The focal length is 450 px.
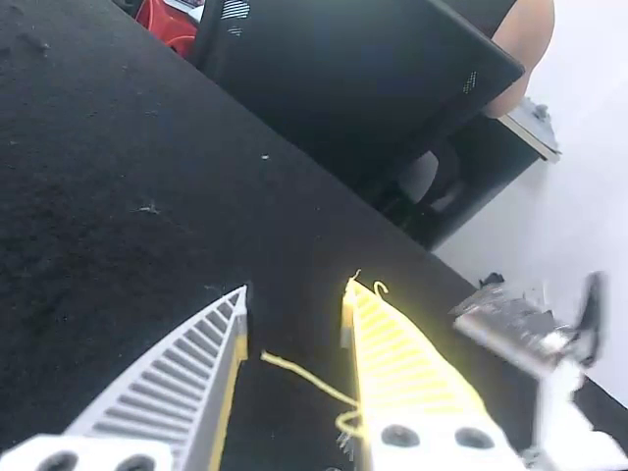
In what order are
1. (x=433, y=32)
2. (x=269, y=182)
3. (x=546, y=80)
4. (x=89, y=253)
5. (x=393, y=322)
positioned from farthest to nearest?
1. (x=546, y=80)
2. (x=433, y=32)
3. (x=269, y=182)
4. (x=89, y=253)
5. (x=393, y=322)

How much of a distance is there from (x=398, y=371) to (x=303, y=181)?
36.7cm

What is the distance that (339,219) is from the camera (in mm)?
442

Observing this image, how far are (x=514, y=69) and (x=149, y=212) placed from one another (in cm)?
52.3

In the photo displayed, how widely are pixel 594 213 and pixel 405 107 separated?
1240 mm

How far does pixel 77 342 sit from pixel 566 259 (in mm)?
1800

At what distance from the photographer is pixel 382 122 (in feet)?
2.400

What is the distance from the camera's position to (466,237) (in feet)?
6.601

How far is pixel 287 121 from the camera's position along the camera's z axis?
2.584 ft

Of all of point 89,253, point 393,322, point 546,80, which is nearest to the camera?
point 393,322

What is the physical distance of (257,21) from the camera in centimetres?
66.2

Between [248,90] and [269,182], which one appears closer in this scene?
[269,182]

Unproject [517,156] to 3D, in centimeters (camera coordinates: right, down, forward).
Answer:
(77.8, -26.4, 161.6)

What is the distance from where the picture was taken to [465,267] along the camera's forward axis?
2029 mm

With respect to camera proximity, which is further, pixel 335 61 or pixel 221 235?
pixel 335 61

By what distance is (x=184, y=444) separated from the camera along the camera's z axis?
0.253 ft

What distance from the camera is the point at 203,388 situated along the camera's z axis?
0.091m

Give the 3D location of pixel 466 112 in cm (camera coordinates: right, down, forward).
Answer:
(24.9, -17.7, 67.6)

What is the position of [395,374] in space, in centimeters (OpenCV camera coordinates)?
(2.0, 3.1, 9.5)

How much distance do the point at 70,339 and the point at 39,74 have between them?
232mm

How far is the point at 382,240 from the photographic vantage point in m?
0.458

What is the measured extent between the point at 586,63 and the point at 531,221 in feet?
1.958

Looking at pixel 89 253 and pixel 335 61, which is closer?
pixel 89 253
